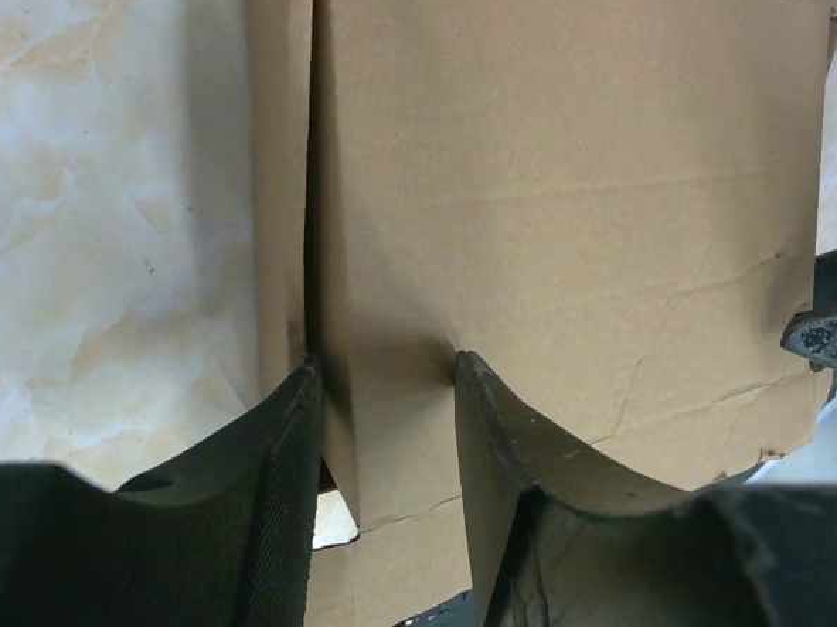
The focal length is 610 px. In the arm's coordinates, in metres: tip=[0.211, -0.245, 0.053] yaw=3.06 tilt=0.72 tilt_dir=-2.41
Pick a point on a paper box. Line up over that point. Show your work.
Paper box: pixel (540, 116)
Where the gripper would land: (393, 366)
Gap right in the picture ~ 0.044 m
Gap up in the picture ~ 0.057 m
Picture right, in the arm's axes = (cos(yaw), sin(yaw)) = (cos(3.06), sin(3.06)) = (-0.997, 0.082)
Picture up, in the arm's axes = (-sin(yaw), cos(yaw)) = (-0.082, -0.997)
Move = gap right * picture right + gap up * picture up = 0.044 * (-0.997, 0.082) + 0.057 * (-0.082, -0.997) = (-0.049, -0.053) m
Target = tip + move = (0.211, -0.245) + (-0.049, -0.053) = (0.162, -0.298) m
Length of the move = sqrt((-0.049)**2 + (-0.053)**2) = 0.072 m
Lined up before moving (within 0.02 m)? 0.072 >= 0.02, so no
